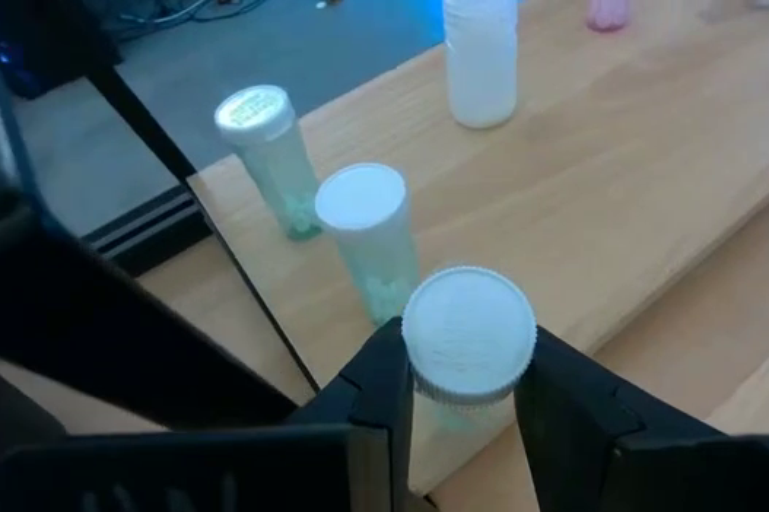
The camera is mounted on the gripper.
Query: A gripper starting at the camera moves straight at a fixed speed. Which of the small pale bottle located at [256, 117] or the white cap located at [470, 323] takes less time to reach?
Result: The white cap.
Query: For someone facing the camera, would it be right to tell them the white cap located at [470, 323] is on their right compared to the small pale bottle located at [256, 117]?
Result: No.
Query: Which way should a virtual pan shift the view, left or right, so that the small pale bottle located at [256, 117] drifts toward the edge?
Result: Right.
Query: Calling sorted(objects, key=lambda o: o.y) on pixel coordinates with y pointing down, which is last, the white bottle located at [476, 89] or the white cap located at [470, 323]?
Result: The white cap.
